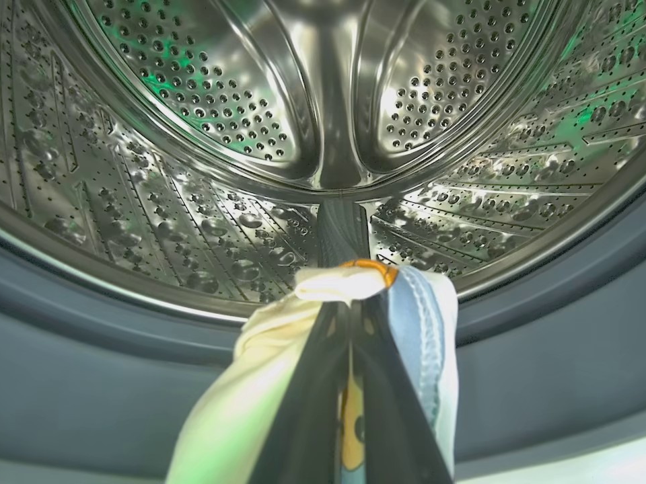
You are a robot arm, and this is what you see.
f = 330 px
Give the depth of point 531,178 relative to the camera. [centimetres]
29.4
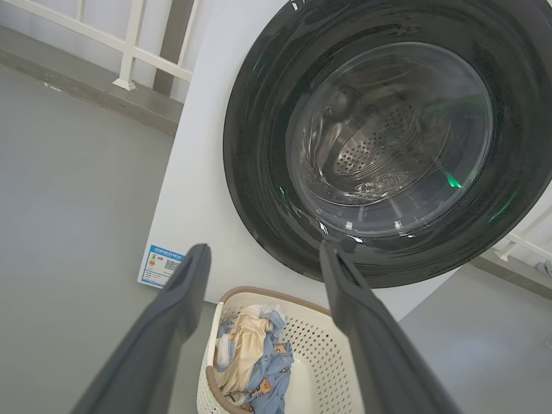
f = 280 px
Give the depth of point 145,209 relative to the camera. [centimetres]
76.8
